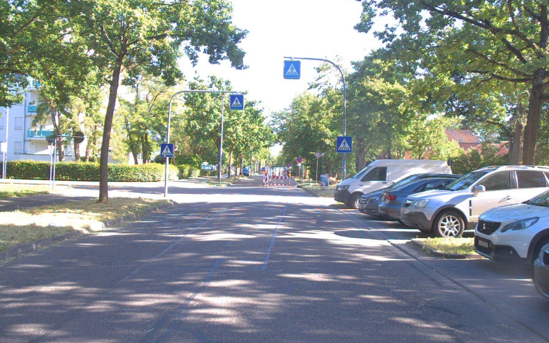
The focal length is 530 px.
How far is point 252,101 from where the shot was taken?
205 ft

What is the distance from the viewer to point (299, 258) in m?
9.11

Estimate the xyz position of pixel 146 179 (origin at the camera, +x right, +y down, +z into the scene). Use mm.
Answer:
(-12033, 679, 50077)

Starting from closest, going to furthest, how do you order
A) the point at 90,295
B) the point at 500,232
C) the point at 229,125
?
the point at 90,295, the point at 500,232, the point at 229,125

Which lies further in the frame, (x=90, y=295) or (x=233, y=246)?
(x=233, y=246)

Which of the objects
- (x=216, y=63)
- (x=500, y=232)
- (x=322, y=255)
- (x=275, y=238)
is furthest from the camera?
(x=216, y=63)

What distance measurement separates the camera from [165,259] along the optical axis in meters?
8.90

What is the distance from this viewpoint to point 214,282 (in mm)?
7127

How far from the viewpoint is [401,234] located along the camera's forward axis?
43.9 ft

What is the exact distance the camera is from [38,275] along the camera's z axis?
778 centimetres

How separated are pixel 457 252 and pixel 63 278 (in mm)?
6773

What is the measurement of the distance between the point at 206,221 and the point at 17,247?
251 inches

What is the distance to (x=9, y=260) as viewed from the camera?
9.10 m

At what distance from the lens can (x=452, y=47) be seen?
17.9 meters

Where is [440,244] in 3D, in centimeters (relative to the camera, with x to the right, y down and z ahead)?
(346, 145, 1096)

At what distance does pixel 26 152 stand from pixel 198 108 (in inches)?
858

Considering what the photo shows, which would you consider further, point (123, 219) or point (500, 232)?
point (123, 219)

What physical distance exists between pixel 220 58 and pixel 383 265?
12.1 meters

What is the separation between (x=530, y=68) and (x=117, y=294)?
15770 mm

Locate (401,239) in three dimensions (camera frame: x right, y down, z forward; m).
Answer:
(2.95, 1.51, 12.24)

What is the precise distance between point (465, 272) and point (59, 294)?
232 inches

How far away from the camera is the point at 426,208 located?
41.3 feet

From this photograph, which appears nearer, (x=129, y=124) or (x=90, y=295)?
(x=90, y=295)
